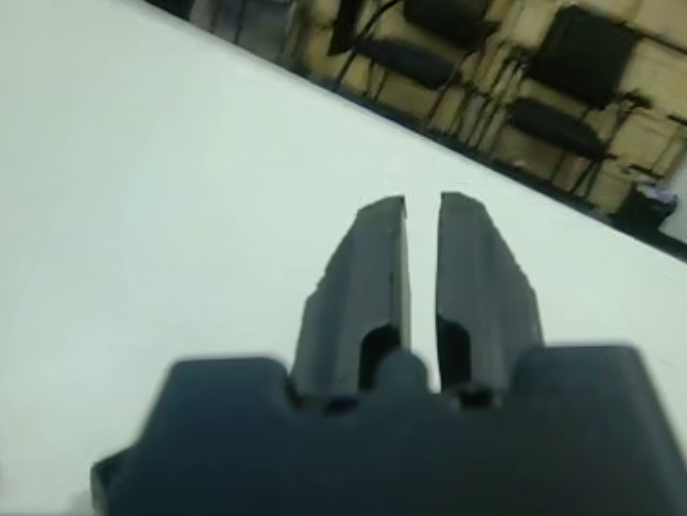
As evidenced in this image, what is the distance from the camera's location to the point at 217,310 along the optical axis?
0.312 meters

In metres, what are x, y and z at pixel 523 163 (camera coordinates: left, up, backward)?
(-0.811, 0.427, -2.339)

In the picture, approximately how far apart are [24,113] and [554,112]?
2121 millimetres

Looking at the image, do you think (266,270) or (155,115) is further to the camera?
(155,115)

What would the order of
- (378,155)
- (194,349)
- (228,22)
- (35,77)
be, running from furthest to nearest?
(228,22) → (378,155) → (35,77) → (194,349)

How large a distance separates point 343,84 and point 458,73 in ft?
1.685

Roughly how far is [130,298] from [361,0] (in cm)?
211.7

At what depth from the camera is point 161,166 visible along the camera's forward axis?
41.1cm

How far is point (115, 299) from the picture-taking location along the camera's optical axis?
0.299 m

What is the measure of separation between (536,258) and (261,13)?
2496 millimetres

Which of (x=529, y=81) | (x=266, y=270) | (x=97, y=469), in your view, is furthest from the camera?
(x=529, y=81)

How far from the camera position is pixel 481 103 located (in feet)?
7.655

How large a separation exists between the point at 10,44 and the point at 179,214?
274 mm

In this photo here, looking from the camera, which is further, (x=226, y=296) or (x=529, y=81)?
(x=529, y=81)

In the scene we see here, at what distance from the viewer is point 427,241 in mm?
435

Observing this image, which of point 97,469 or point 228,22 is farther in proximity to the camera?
point 228,22

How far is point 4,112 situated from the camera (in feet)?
1.350

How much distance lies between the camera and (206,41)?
0.670 metres

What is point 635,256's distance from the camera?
0.534 m

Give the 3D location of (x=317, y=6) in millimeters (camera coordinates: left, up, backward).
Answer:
(116, 1142, -2438)

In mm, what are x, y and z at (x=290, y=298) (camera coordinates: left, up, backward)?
(31, -24, -337)

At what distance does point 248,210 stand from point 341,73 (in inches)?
83.28

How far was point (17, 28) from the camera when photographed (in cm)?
53.3
